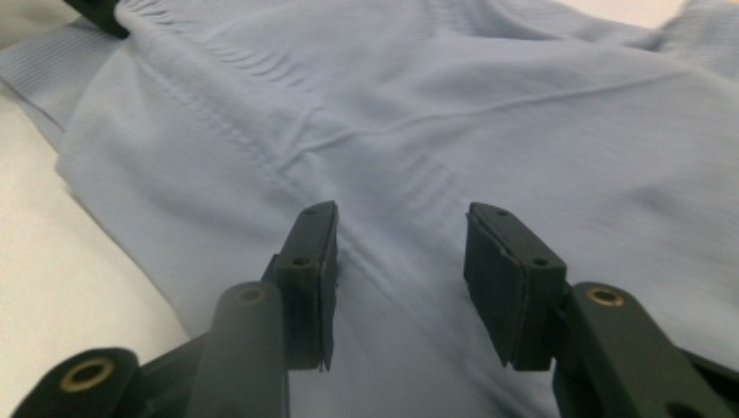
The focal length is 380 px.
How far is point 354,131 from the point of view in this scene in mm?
128

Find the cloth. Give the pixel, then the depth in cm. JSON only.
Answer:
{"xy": [452, 105], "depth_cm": 14.4}

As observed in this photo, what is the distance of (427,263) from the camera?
0.099 meters

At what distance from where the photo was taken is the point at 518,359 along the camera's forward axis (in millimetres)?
70

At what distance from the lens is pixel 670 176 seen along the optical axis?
0.126 metres

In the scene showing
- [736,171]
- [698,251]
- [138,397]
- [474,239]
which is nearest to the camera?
[138,397]

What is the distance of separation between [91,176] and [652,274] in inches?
6.81

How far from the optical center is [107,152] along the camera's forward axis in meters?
0.125

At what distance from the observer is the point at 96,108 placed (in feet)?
0.456

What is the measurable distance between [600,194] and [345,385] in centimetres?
9.6

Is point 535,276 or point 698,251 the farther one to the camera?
point 698,251

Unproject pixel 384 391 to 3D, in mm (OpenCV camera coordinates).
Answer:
(4, 42, 87)

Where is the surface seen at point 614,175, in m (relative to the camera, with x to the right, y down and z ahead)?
(0.081, -0.011, 0.125)

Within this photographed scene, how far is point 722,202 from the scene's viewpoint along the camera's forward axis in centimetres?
12.2

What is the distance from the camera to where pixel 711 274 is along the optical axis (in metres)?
0.106

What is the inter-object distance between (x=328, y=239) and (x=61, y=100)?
5.61 inches

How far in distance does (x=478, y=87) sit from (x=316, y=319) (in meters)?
0.122

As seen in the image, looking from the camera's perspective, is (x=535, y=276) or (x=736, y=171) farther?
(x=736, y=171)
